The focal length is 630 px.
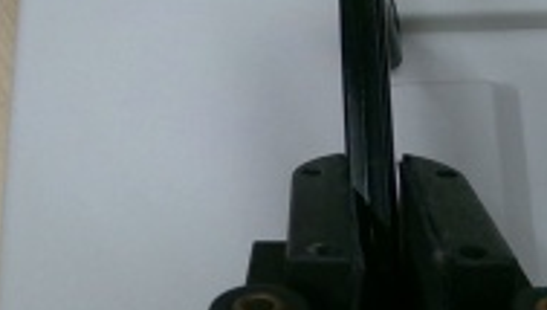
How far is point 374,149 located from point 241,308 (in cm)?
3.4

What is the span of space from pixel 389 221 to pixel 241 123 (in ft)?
0.158

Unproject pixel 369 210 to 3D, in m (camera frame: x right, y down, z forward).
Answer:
(0.014, 0.008, 0.090)

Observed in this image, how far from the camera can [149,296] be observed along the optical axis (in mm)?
115

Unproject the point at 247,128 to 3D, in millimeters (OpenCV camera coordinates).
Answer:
(-5, -5, 128)

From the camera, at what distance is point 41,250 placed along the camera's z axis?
0.393ft

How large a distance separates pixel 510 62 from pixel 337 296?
8.7 cm

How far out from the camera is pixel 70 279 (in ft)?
0.385

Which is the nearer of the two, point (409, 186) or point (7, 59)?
point (409, 186)

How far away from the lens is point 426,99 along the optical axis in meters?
0.135

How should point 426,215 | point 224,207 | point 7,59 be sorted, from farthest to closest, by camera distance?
point 7,59 → point 224,207 → point 426,215

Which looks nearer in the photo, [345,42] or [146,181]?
[345,42]

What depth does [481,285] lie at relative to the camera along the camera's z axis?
0.231 ft

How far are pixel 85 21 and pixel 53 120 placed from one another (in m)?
0.023

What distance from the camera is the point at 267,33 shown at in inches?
5.34

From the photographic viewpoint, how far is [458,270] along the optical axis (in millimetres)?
71

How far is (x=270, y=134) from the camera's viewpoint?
12.7cm

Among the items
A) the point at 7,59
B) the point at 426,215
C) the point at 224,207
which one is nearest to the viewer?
the point at 426,215

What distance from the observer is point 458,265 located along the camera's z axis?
7.1 centimetres

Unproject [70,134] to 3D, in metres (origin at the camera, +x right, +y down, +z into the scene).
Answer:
(-0.040, -0.004, 0.128)

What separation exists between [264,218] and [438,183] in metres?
0.040

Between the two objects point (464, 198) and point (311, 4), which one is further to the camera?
point (311, 4)
